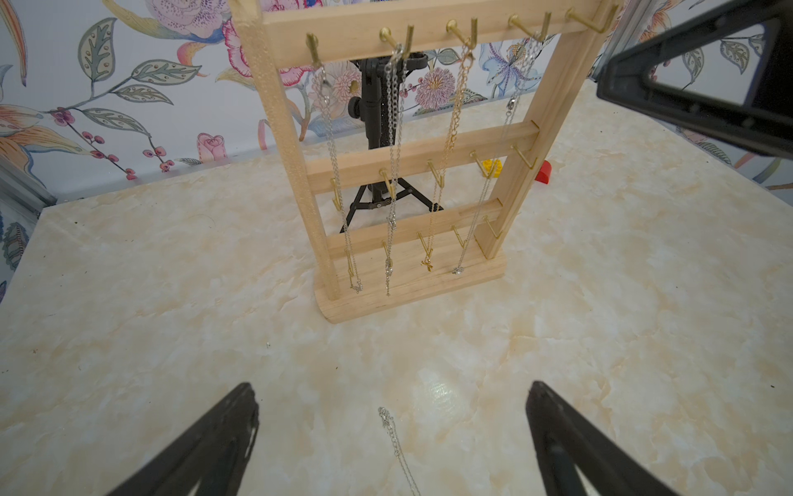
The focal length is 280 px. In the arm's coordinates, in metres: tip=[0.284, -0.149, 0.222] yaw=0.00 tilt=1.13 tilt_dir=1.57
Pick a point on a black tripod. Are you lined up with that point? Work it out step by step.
Black tripod: at (367, 107)
Where the gripper would land if it went straight down: (391, 445)
Gap right in the picture ≈ -0.026 m
Gap up in the picture ≈ 0.267 m
Picture right, in the arm's axes = (cos(yaw), sin(yaw)) = (cos(0.00), sin(0.00)) = (1.000, 0.000)
Picture up, in the arm's axes = (-sin(yaw), cos(yaw)) = (0.000, 1.000)
Move = gap right · picture right + gap up · picture up = -0.026 · (1.000, 0.000) + 0.267 · (0.000, 1.000) = (-0.026, 0.267) m
Target = tip + move = (0.284, -0.149) + (-0.026, 0.267) = (0.258, 0.118) m
Distance to move = √((-0.026)² + 0.267²) = 0.268 m
Lined up (within 0.02 m)? 0.268 ≥ 0.02, so no
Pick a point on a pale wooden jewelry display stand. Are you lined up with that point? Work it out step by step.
Pale wooden jewelry display stand: at (345, 26)
Where the gripper would land if it went straight down: (391, 445)
Gap right in the picture ≈ -0.025 m
Gap up in the picture ≈ 0.153 m
Picture right, in the arm's axes = (cos(yaw), sin(yaw)) = (cos(0.00), sin(0.00)) = (1.000, 0.000)
Picture up, in the arm's axes = (-sin(yaw), cos(yaw)) = (0.000, 1.000)
Move = gap right · picture right + gap up · picture up = -0.025 · (1.000, 0.000) + 0.153 · (0.000, 1.000) = (-0.025, 0.153) m
Target = tip + move = (0.284, -0.149) + (-0.025, 0.153) = (0.259, 0.004) m
Distance to move = √((-0.025)² + 0.153²) = 0.155 m
Lined up (within 0.02 m)? 0.155 ≥ 0.02, so no
